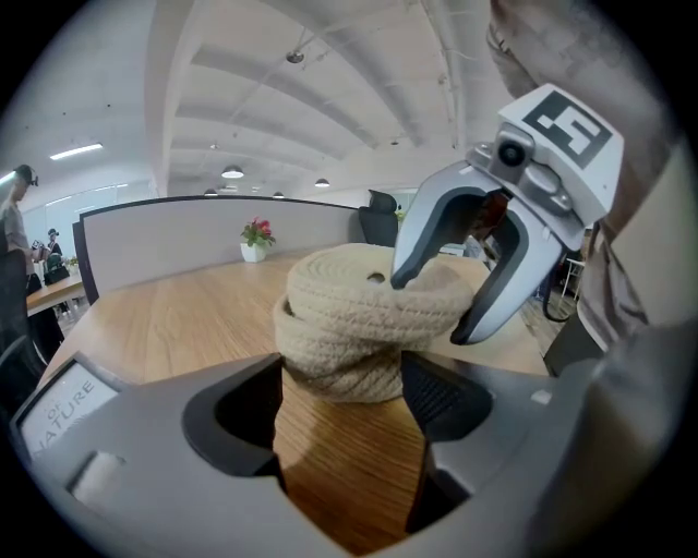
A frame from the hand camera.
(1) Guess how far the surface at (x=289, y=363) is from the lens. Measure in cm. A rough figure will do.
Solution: About 11 centimetres.
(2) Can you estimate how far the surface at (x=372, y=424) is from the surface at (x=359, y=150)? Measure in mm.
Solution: It comes to 6935 millimetres.
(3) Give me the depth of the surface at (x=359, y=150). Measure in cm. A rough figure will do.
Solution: I'd say 515 centimetres.
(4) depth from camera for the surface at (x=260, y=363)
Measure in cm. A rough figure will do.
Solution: Its depth is about 7 centimetres.
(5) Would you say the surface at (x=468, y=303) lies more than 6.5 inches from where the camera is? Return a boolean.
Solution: False
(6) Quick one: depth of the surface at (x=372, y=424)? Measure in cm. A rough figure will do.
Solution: Maybe 9 centimetres.
